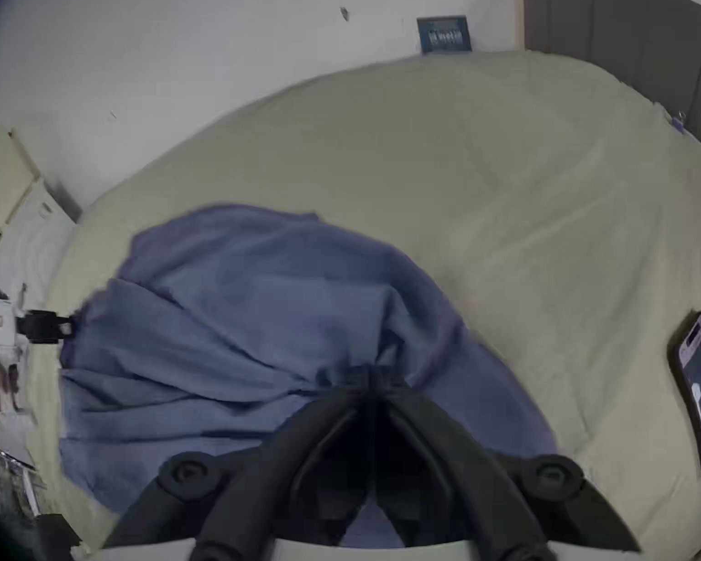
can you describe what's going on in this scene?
a crumpled blue cloth is lying on a pale, beige-covered surface, with the robot's black gripper reaching in over it from the bottom. there's a phone partly in view on one side, some clutter on the other, and a whitish surface beyond the far edge.

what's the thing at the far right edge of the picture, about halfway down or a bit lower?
it looks like a dark phone, partly cut off by the edge of the picture.

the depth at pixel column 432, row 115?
29.3 cm

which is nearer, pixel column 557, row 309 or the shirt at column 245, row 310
pixel column 557, row 309

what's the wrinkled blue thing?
a piece of cloth, maybe a shirt

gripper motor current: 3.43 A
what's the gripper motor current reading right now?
3.43 A

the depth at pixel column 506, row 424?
11.1 cm

